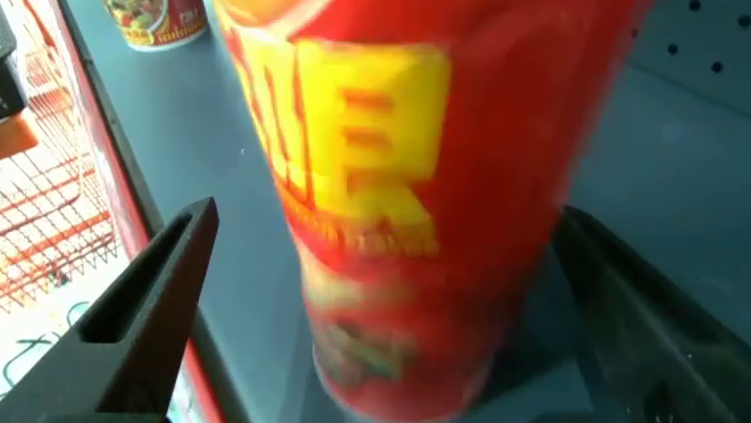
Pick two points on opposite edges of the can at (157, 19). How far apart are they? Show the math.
True size ≈ 6.5 cm
Edge pixels: (114, 19), (205, 19)
Apparent size = 205 − 114 = 91 px
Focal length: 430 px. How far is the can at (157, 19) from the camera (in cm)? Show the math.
Distance = focal length × true size ÷ apparent size = 430 × 6.5 ÷ 91 = 30.7 cm
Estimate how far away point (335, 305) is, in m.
0.11
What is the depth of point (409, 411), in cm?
14.3
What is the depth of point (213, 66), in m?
0.33
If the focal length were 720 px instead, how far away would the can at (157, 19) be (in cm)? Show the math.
Distance = focal length × true size ÷ apparent size = 720 × 6.5 ÷ 91 = 51.4 cm
